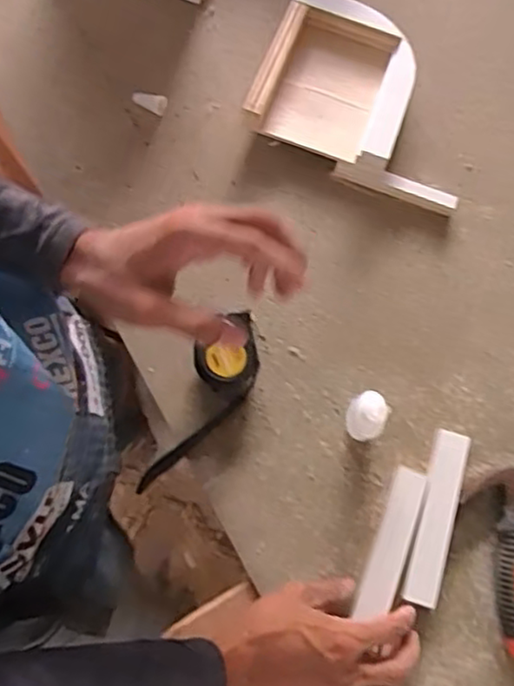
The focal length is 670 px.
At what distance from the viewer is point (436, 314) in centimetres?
64.7

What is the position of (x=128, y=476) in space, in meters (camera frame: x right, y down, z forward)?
(-0.255, 0.264, 1.359)

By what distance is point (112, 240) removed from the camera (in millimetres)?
433

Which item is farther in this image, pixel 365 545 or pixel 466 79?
pixel 466 79

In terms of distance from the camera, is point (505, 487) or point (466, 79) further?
point (466, 79)

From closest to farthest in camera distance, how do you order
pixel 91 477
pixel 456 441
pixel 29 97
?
pixel 91 477 < pixel 456 441 < pixel 29 97

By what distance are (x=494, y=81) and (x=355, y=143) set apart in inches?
7.62

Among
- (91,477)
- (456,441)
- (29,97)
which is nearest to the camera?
(91,477)

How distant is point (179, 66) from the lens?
691mm

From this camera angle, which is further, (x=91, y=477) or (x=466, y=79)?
(x=466, y=79)

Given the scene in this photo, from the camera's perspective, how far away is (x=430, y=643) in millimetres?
592

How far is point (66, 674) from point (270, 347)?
309 mm

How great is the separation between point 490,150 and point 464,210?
0.08 m

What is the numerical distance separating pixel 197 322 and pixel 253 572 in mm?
279

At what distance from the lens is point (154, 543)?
4.377 feet

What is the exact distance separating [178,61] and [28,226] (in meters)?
0.34

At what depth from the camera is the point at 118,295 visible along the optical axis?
0.42m

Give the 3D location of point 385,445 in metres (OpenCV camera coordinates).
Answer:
(0.118, 0.093, 0.620)

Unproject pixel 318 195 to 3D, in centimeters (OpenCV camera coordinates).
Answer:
(6.2, -15.0, 66.8)

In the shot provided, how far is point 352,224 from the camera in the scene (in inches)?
26.06

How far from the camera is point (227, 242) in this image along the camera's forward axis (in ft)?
1.36

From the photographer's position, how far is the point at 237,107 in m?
0.67

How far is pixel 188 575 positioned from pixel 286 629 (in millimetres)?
854
